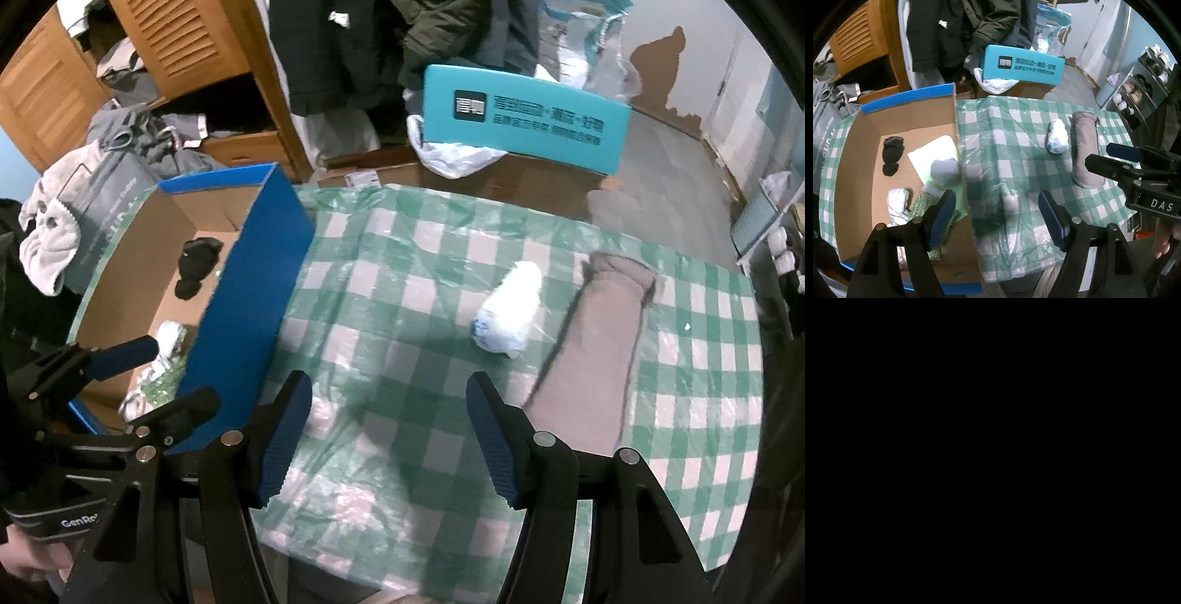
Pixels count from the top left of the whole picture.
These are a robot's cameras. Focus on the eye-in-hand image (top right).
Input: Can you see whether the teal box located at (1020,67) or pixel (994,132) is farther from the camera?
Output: The teal box located at (1020,67).
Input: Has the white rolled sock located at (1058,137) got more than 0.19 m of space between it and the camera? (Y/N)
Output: Y.
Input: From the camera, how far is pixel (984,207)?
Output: 0.233 m.
